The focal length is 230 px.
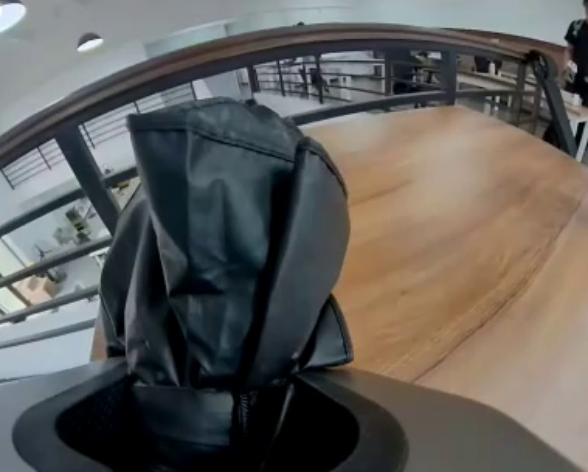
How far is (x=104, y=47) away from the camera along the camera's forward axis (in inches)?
117.08

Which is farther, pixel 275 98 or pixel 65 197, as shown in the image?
pixel 275 98

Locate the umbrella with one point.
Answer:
(224, 246)

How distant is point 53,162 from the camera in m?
3.315

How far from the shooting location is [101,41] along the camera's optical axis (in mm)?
2583

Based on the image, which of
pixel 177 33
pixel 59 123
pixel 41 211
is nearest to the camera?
pixel 59 123

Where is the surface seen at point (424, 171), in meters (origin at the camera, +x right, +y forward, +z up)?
(0.194, 0.342, 0.091)

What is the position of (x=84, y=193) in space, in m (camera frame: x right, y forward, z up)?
(-0.543, 0.450, 0.120)

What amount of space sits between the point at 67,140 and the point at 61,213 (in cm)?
750.6

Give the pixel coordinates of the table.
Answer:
[466,229]

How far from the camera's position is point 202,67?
0.416 metres

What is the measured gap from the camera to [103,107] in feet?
1.188

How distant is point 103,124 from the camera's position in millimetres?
3767

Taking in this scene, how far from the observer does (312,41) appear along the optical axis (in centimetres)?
49.2

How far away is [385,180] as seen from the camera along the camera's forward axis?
32.2cm

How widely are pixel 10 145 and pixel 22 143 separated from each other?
0.126ft

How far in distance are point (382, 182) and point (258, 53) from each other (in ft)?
1.338

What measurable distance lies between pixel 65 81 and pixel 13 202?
3.230 meters
